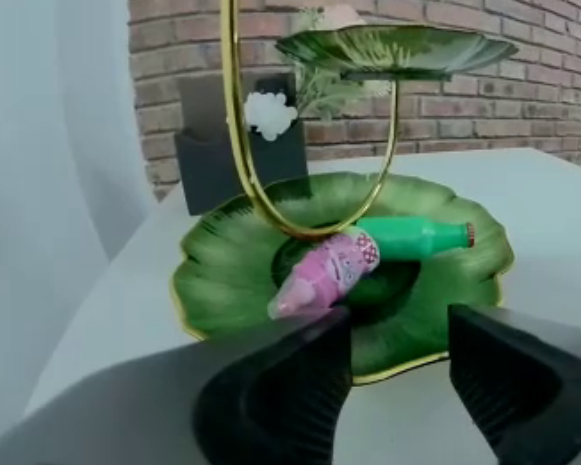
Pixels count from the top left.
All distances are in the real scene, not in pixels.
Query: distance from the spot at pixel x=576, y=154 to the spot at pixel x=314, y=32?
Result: 44.3 inches.
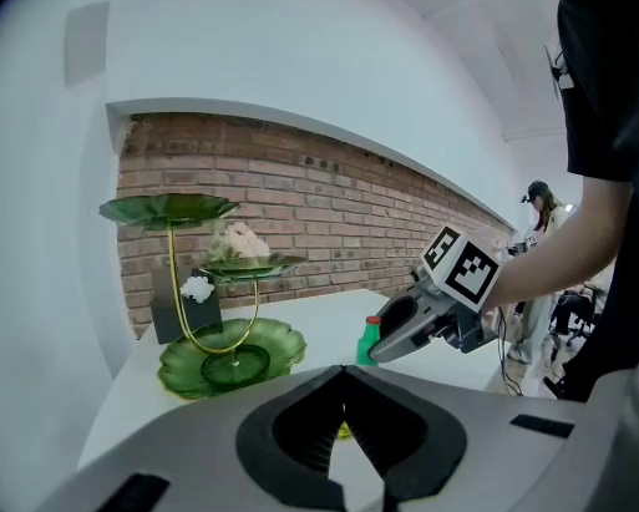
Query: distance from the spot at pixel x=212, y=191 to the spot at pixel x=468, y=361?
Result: 34.7 inches.
